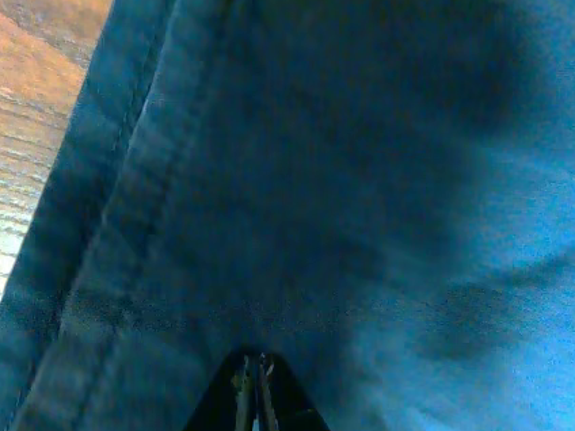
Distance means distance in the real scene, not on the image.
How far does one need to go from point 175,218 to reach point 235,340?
0.107 feet

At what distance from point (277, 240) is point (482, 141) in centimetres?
5.6

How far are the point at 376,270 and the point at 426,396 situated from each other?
0.120ft

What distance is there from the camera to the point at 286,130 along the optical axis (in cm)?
10.2

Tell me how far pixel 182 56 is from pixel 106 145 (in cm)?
2.5

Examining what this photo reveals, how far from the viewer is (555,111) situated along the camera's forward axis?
115mm

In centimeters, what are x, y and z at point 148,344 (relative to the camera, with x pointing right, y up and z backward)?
(-3.2, -3.0, -10.0)

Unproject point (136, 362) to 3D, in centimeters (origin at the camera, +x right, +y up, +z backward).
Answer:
(-3.5, -3.4, -9.9)

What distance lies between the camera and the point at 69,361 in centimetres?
9.6

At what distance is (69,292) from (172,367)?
29 millimetres

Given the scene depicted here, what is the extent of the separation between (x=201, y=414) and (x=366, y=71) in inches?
3.17

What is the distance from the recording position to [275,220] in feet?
0.340

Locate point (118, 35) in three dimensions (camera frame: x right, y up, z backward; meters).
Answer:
(-0.036, 0.039, -0.092)

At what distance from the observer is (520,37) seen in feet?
0.364

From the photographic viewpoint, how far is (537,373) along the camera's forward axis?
0.123 meters

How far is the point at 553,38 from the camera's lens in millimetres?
113

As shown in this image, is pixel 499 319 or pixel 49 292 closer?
pixel 49 292

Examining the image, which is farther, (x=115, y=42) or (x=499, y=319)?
(x=499, y=319)

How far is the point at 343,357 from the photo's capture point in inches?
4.38

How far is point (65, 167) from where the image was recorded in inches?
3.64
